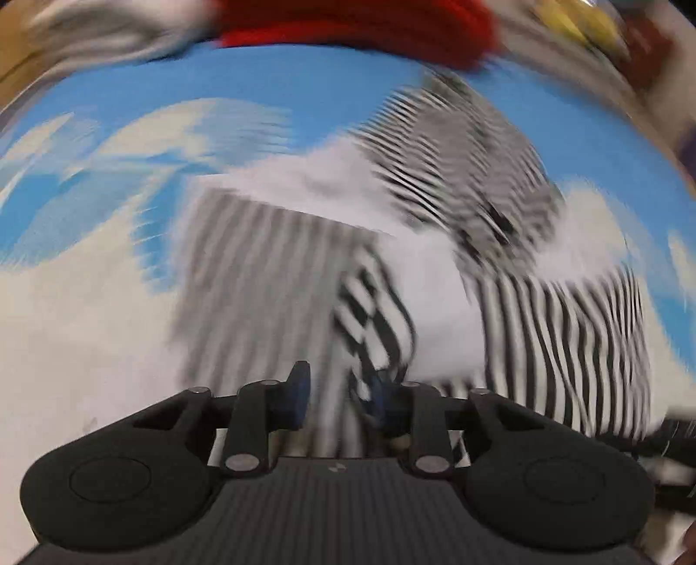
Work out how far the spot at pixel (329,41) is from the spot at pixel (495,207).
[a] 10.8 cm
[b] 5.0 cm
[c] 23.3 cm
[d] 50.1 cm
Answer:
d
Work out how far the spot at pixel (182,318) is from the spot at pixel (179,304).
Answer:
1.3 cm
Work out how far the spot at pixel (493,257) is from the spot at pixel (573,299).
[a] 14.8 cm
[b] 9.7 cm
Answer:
b
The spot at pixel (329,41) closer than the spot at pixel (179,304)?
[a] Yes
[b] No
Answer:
b
